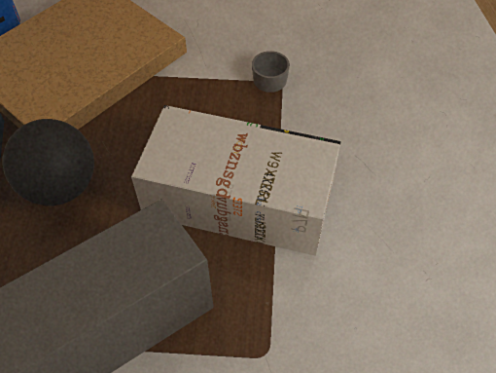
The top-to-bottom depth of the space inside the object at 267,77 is 19 mm.
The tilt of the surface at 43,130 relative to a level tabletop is 10 degrees.
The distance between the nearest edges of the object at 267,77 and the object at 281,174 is 90 mm.
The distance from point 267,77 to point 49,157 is 224 mm.
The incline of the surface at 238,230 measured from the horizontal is 90 degrees.
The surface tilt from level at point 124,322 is 90 degrees.
